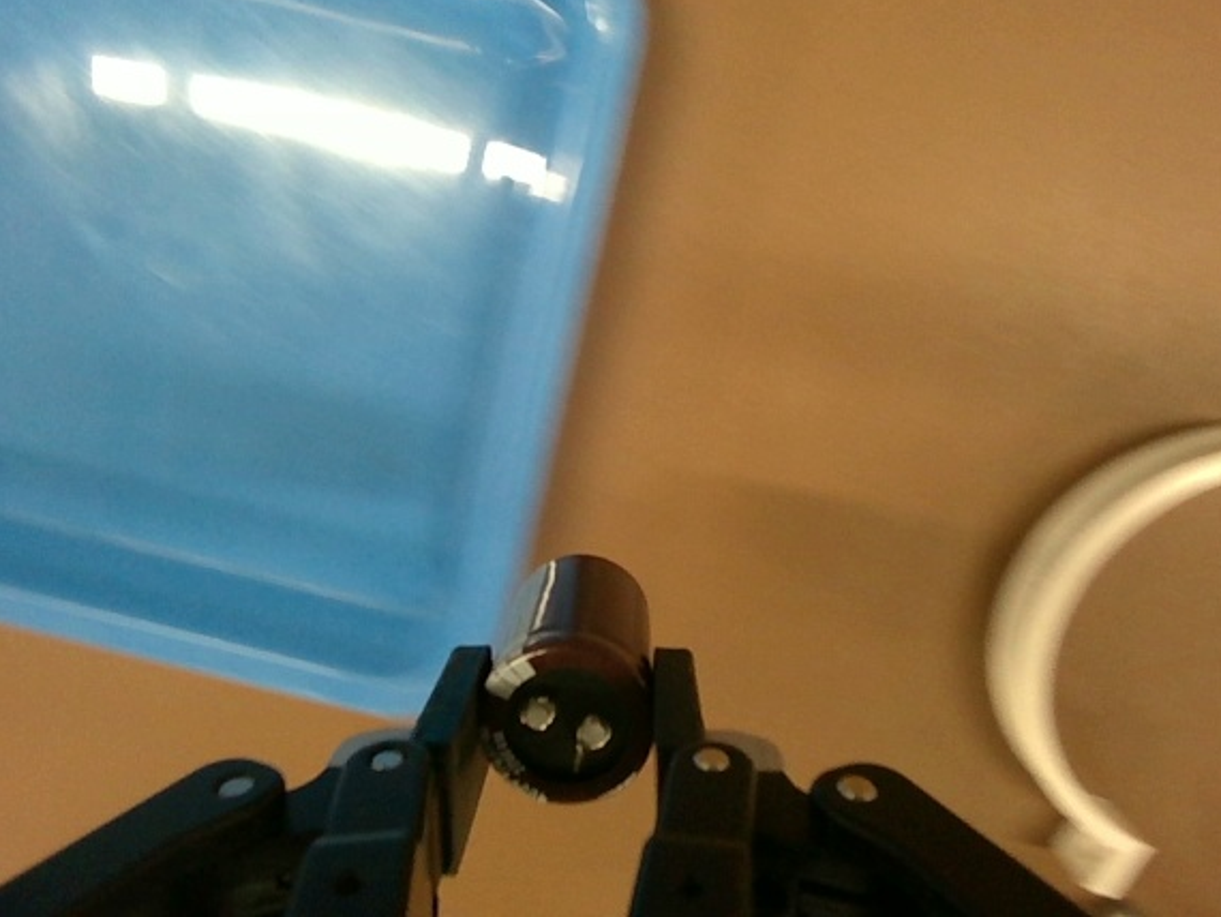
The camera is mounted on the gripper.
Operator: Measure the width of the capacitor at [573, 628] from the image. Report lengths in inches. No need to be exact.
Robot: I'd put it at 1 inch.
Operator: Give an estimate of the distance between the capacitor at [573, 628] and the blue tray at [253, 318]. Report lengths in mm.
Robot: The distance is about 198 millimetres.
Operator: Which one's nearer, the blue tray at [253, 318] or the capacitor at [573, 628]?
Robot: The capacitor is closest.
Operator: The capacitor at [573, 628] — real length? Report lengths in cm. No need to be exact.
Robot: It's about 5 centimetres long.
